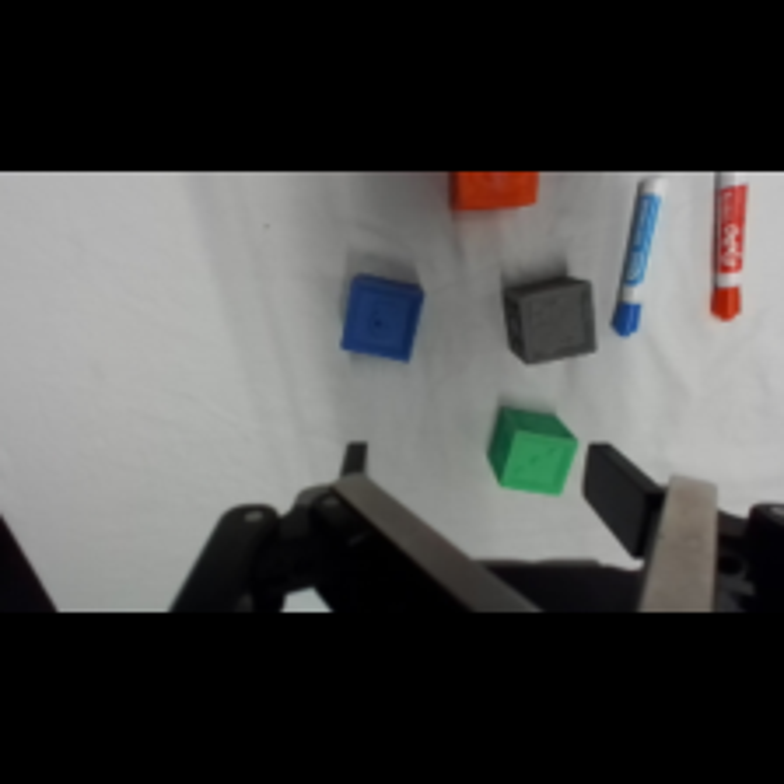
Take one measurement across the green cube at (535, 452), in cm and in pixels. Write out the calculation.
True span ≈ 6.7 cm
Endpoints: (491, 445), (571, 458)
Span in the image = sqrt((571 - 491)^2 + (458 - 445)^2) = 81 px
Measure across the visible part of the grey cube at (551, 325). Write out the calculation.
True span ≈ 5.7 cm
Endpoints: (544, 285), (558, 357)
Span in the image = sqrt((558 - 544)^2 + (357 - 285)^2) = 73 px
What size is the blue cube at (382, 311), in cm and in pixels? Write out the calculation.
True span ≈ 5.8 cm
Endpoints: (374, 356), (389, 280)
Span in the image = sqrt((389 - 374)^2 + (356 - 280)^2) = 77 px
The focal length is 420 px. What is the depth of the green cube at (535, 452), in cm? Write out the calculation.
Depth = focal length * true span / span in the image = 420 * 6.7 / 81 = 34.7 cm
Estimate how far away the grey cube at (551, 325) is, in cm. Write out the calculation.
Depth = focal length * true span / span in the image = 420 * 5.7 / 73 = 32.8 cm
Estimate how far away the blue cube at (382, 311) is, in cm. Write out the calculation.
Depth = focal length * true span / span in the image = 420 * 5.8 / 77 = 31.6 cm
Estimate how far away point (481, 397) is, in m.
0.39
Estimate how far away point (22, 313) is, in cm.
37.0
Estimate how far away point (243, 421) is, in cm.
40.4
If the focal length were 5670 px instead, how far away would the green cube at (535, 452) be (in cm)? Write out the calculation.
Depth = focal length * true span / span in the image = 5670 * 6.7 / 81 = 469.0 cm
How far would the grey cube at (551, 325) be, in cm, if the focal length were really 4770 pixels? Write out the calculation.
Depth = focal length * true span / span in the image = 4770 * 5.7 / 73 = 372.5 cm
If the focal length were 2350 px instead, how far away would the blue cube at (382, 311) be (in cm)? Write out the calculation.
Depth = focal length * true span / span in the image = 2350 * 5.8 / 77 = 177.0 cm
